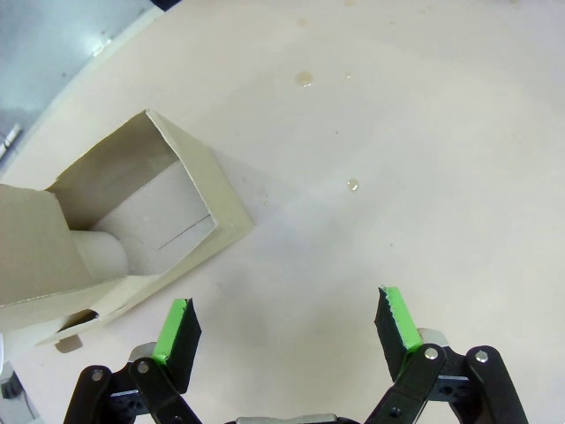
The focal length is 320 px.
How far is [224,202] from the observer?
19.9cm

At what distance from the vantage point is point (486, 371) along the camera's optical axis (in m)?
0.079

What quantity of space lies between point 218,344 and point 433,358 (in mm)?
193

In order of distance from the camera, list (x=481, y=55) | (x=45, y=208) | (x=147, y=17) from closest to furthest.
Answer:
(x=45, y=208), (x=481, y=55), (x=147, y=17)

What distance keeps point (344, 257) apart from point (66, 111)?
0.323 m

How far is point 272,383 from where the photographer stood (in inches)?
9.21

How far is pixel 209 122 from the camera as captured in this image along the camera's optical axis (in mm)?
256

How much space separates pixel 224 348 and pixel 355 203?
0.154 metres

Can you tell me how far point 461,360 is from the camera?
9.0 cm

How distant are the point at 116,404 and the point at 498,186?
0.281m

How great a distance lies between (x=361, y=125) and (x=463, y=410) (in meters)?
0.207

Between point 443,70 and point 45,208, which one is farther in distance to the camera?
point 443,70

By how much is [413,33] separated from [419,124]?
0.298 ft

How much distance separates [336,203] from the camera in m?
0.237

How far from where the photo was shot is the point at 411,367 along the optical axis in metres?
0.086

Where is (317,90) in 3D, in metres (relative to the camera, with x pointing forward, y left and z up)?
(0.245, -0.028, 0.102)

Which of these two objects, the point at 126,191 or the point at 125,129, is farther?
the point at 126,191

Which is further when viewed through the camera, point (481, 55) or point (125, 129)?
point (481, 55)

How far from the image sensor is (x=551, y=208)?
0.688 ft

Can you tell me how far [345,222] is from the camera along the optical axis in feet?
0.772

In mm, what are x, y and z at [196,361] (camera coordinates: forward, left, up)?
(242, 72, -121)

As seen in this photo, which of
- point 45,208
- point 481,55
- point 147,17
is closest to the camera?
point 45,208

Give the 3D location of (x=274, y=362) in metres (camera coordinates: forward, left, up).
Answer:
(0.235, 0.006, -0.115)
